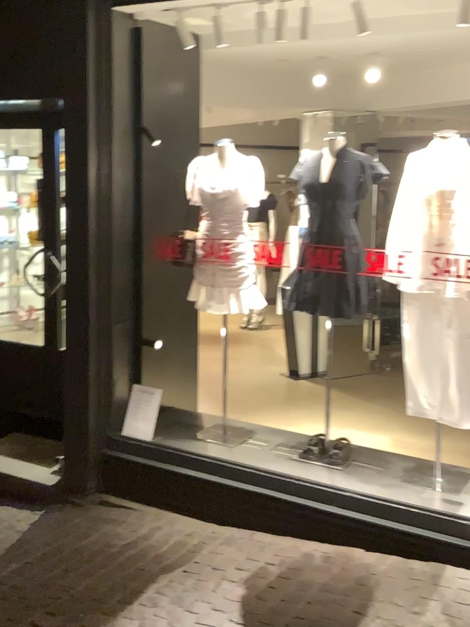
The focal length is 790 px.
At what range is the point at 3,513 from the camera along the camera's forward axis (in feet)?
14.5

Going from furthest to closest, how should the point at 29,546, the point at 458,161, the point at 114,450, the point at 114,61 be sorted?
the point at 114,450, the point at 114,61, the point at 29,546, the point at 458,161

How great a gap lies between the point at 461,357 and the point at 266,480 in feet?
3.86

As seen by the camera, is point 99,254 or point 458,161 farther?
point 99,254

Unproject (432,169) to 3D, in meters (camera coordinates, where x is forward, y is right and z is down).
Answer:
(3.72, 0.94, -0.69)

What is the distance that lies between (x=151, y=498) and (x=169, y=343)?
3.24 feet

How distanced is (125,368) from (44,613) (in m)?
1.70

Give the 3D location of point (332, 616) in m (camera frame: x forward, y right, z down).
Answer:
(3.19, 0.38, 1.18)

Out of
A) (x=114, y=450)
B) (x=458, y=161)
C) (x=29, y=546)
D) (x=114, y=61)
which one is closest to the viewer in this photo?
(x=458, y=161)

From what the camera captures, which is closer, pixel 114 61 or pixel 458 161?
pixel 458 161

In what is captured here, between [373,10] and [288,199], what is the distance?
108cm

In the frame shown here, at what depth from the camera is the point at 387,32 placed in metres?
4.30

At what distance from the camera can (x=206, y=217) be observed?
435 centimetres

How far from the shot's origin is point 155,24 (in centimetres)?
457

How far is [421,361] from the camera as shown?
3.98m

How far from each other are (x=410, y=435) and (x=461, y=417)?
0.70m

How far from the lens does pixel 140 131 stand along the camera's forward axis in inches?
184

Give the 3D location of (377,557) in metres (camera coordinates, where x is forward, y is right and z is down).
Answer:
(3.67, 0.64, 1.10)

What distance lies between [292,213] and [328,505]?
4.87ft

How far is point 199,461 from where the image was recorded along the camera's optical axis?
437cm

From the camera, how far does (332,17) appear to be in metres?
4.12

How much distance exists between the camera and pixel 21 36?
4580mm
